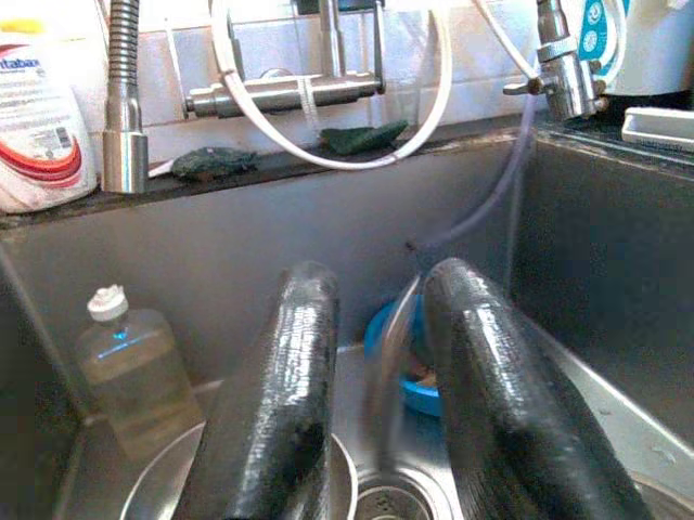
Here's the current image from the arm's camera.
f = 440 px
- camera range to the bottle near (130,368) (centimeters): 35.4
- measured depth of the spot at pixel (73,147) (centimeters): 36.2
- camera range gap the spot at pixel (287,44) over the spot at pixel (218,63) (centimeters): 5.7
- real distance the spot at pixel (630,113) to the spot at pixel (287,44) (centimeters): 31.7
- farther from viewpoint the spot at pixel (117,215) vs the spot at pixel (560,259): spot at pixel (560,259)
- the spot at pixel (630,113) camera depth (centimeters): 37.1
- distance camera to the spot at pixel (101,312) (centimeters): 33.9
